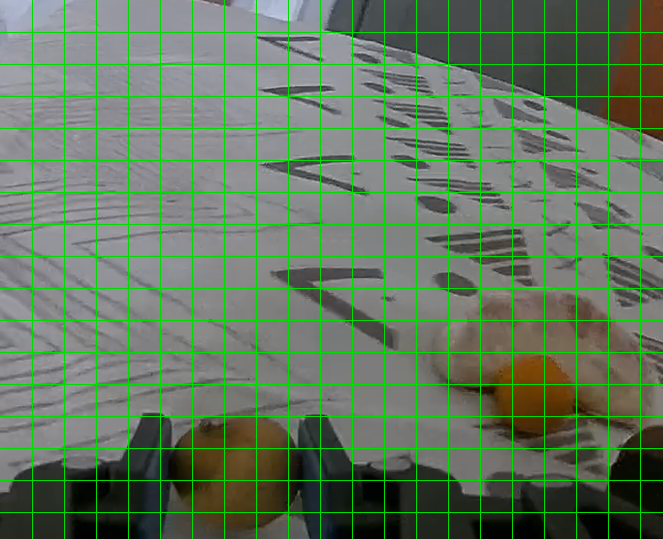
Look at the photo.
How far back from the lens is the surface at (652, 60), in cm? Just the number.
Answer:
71.3
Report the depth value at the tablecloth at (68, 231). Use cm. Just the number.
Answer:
23.2
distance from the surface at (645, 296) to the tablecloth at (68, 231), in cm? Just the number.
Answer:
25.2
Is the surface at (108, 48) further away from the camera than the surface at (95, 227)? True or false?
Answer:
True.
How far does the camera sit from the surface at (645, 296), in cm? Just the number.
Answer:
32.4
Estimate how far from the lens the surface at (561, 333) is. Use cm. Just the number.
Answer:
25.0
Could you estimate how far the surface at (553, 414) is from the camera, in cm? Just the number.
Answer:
22.3
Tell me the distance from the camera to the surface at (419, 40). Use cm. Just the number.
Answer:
169.8
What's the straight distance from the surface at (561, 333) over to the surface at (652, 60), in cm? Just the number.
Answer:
58.6
